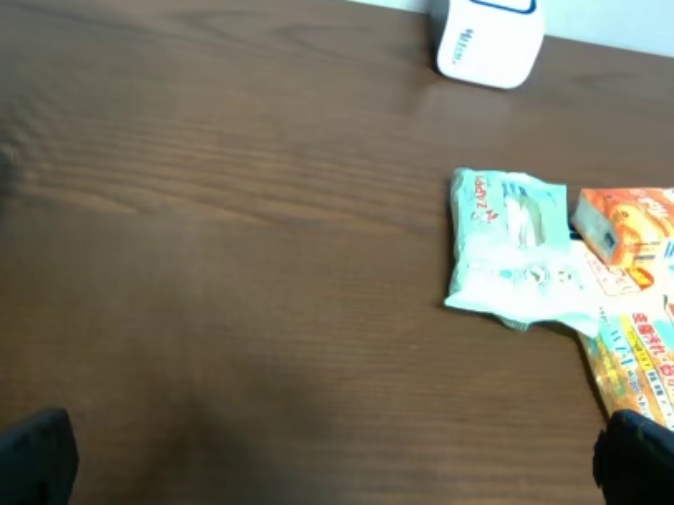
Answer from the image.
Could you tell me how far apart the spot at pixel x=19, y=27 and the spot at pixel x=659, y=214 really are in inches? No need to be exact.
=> 18 in.
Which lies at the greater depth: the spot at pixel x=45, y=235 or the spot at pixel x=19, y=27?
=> The spot at pixel x=19, y=27.
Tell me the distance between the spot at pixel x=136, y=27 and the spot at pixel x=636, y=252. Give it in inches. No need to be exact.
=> 16 in.
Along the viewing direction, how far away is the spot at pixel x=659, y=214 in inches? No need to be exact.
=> 13 in.
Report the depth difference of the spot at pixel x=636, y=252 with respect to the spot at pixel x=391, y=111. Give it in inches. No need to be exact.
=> -5 in.
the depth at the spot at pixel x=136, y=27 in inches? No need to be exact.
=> 17 in.
